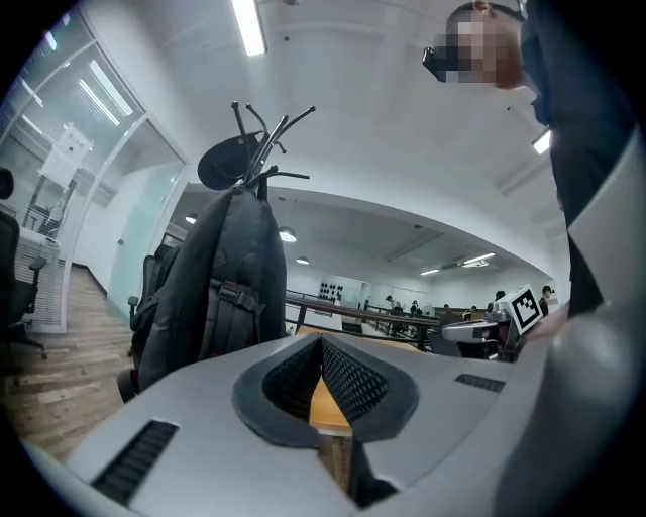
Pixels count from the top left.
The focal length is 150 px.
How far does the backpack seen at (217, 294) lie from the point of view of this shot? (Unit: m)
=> I'd estimate 0.22 m.
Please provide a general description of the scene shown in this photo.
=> The photo shows a bright indoor workspace with white walls, ceiling lights, a wood-look floor and a glass partition on the left. A dark backpack stands upright beyond the grey and black gripper in the foreground. A person in dark clothing with a blurred face leans in at the upper right, and a more distant part of the room is visible in the background.
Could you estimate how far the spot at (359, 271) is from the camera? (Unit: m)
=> Looks like 4.89 m.
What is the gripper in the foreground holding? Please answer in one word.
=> Nothing
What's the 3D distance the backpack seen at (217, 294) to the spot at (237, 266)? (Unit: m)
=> Around 0.06 m.
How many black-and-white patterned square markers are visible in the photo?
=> There is one black-and-white patterned square marker.
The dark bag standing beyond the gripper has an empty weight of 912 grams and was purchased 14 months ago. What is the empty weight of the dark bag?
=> 912 grams
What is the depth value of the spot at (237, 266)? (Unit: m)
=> I'd say 0.25 m.
